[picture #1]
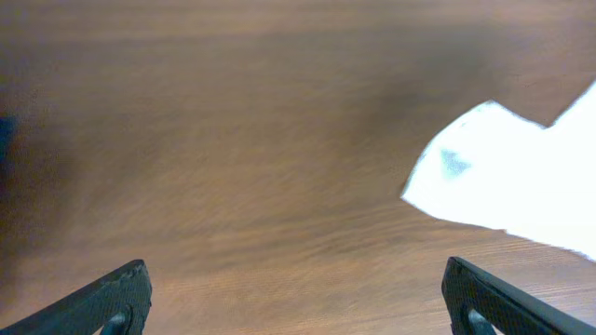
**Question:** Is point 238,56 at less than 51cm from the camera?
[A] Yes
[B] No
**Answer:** A

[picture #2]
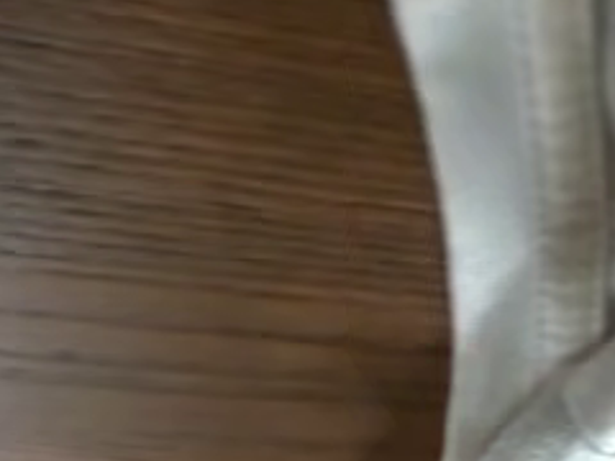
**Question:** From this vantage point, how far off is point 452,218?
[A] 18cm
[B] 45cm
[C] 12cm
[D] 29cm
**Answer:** C

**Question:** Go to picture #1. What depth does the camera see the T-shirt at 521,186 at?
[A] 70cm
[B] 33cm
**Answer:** B

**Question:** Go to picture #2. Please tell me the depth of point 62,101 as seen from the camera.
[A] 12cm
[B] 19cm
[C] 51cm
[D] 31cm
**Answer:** A

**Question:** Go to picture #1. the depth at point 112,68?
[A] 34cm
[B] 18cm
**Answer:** A

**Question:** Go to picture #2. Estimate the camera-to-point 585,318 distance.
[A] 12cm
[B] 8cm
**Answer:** A

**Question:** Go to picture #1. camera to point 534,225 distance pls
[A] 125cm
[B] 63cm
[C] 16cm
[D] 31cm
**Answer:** D

